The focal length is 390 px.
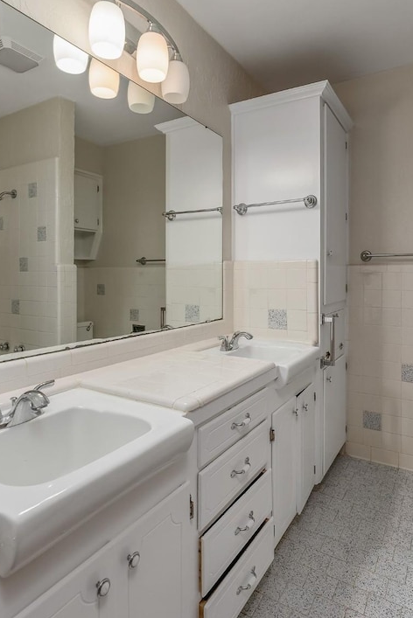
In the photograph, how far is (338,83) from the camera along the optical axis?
2603 mm

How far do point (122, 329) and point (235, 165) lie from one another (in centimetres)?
130

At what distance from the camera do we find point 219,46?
7.05 feet

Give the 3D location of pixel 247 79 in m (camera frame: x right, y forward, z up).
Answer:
(0.27, 2.46, 1.51)

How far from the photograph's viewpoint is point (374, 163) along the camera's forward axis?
251 cm

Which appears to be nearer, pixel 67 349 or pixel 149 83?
pixel 67 349

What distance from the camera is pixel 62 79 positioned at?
130cm

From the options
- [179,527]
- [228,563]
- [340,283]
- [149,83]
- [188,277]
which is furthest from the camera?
[340,283]

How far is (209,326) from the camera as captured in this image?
2156 millimetres

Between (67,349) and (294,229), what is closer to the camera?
(67,349)

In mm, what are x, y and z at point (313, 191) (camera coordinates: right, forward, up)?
(582, 2074, 639)

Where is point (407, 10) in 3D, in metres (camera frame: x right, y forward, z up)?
(1.02, 1.87, 1.52)

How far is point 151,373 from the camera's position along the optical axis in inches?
56.2

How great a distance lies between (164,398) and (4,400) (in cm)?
44

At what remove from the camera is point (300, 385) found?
1905 mm

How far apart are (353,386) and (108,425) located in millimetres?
2044

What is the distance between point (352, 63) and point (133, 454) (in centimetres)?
263

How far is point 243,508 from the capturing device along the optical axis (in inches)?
55.7

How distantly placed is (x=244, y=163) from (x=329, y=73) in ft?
3.04

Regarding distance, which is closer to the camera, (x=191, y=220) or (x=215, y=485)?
(x=215, y=485)

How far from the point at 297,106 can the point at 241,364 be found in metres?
1.47

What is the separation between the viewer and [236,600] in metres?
1.37

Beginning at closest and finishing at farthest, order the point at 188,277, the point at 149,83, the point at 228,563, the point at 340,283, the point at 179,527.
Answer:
the point at 179,527
the point at 228,563
the point at 149,83
the point at 188,277
the point at 340,283
